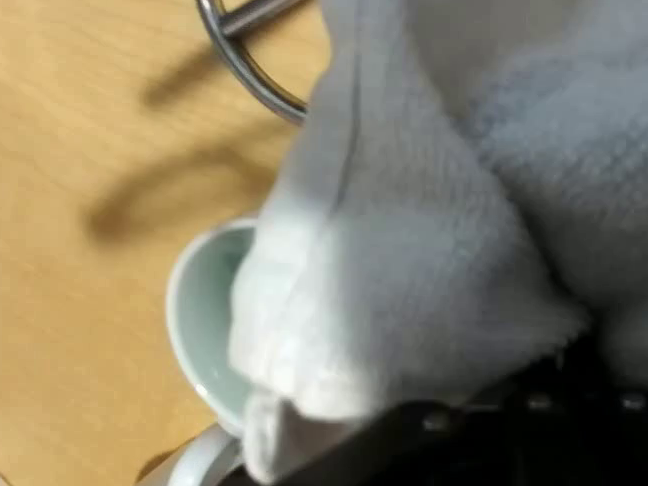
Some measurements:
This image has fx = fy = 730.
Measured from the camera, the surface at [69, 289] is 38 centimetres away.
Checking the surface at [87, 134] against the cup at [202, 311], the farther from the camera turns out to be the surface at [87, 134].
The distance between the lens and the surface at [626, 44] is 12 centimetres.
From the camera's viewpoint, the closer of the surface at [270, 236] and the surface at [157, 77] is the surface at [270, 236].
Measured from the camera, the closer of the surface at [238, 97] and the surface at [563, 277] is the surface at [563, 277].
